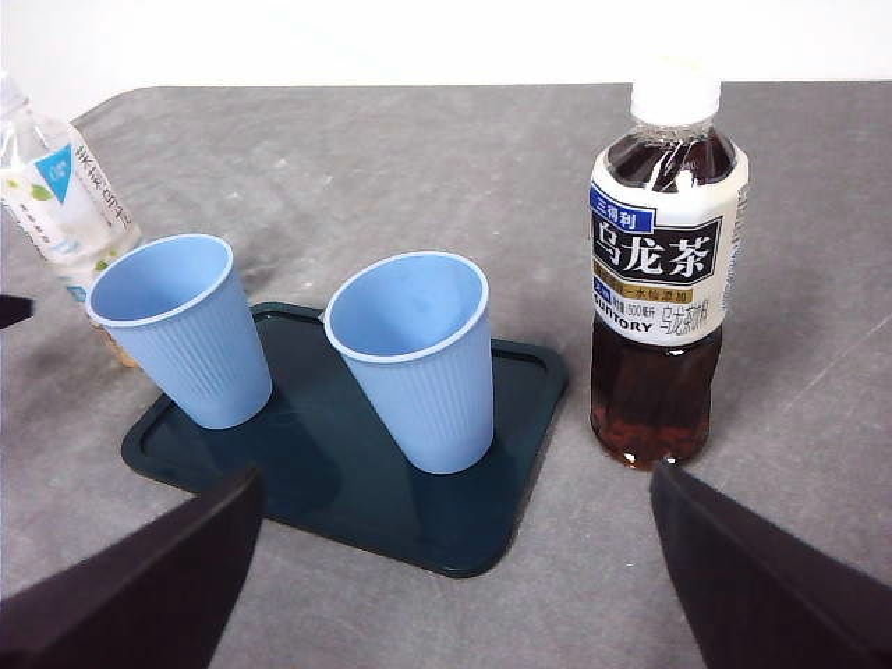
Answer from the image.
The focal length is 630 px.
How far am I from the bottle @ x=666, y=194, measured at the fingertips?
14.6 centimeters.

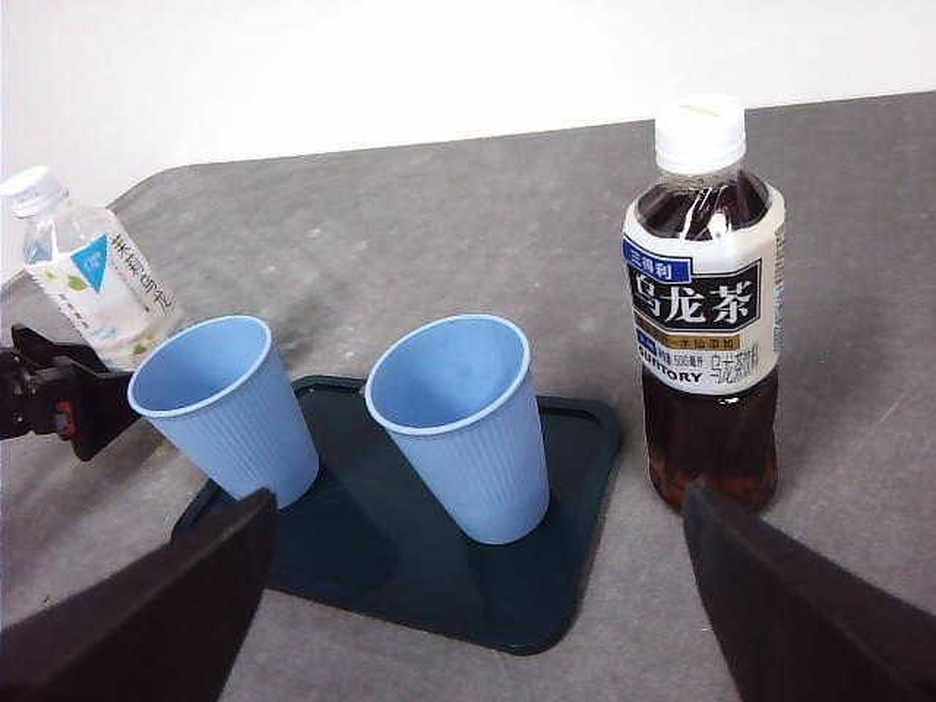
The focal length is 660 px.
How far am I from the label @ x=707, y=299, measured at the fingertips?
15.0 centimeters.

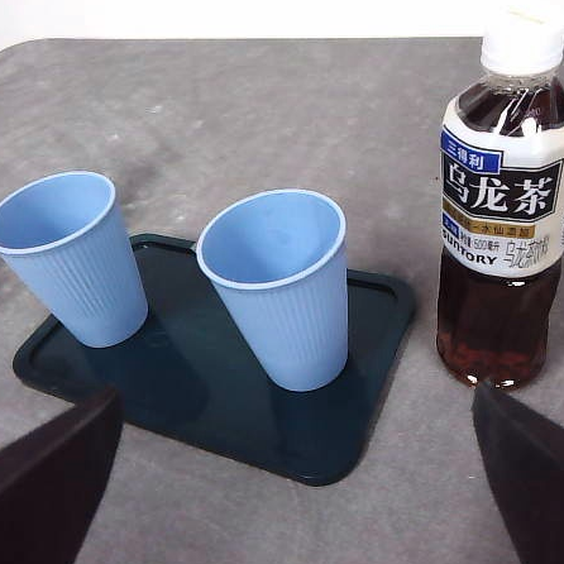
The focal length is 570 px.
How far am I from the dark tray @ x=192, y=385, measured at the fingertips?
26.6 centimeters.

